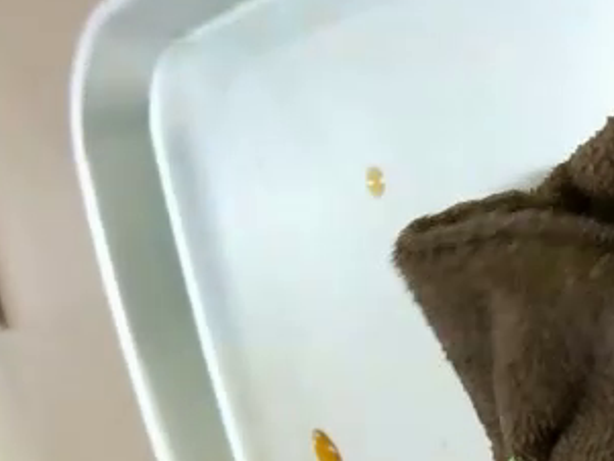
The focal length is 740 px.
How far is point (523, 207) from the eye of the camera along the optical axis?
0.420 ft

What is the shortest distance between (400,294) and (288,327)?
53 mm

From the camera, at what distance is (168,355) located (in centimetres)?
27.0

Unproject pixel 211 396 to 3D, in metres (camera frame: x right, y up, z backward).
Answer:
(-0.037, -0.062, -0.276)

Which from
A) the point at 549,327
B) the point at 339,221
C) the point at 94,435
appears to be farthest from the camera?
the point at 94,435

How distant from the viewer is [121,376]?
34.9 centimetres

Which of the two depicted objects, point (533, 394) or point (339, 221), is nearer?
point (533, 394)

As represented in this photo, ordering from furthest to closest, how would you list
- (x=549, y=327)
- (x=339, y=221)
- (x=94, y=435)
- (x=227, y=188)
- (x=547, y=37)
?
1. (x=94, y=435)
2. (x=227, y=188)
3. (x=339, y=221)
4. (x=547, y=37)
5. (x=549, y=327)

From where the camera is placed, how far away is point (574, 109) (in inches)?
5.44

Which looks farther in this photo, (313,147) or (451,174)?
(313,147)

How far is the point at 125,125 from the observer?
261mm

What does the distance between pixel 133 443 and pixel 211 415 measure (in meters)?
0.111

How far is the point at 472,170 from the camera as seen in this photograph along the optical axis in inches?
6.36

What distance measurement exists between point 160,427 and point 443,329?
0.542 ft

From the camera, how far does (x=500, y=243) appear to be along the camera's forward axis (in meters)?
0.126

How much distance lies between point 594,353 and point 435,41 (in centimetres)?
8.1

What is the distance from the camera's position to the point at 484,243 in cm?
12.8

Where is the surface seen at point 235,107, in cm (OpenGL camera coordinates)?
(-2.2, 3.7, -22.4)

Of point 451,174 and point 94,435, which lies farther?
point 94,435

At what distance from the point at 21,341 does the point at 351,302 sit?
1.159ft

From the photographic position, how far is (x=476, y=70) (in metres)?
0.154

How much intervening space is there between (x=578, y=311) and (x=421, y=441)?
0.306ft

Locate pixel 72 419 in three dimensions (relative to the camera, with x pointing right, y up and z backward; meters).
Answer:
(-0.148, -0.113, -0.438)
